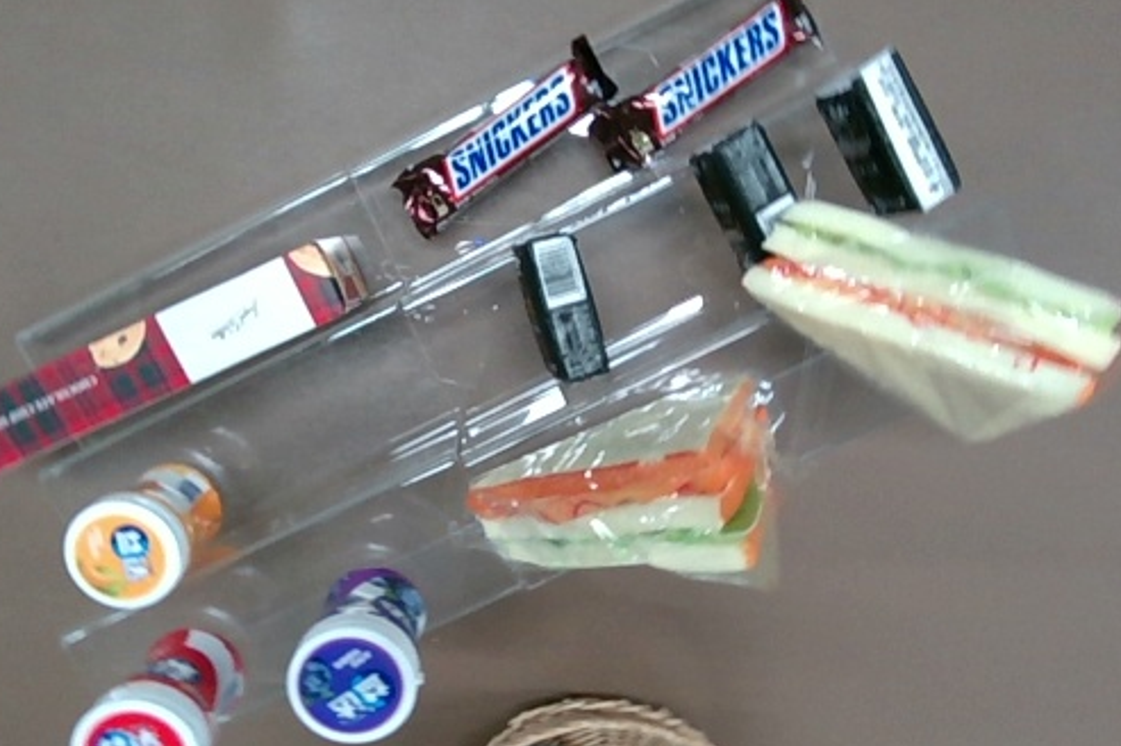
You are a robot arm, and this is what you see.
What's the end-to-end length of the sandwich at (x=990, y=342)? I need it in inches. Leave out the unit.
5.8
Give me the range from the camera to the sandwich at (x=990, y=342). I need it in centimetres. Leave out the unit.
34.3
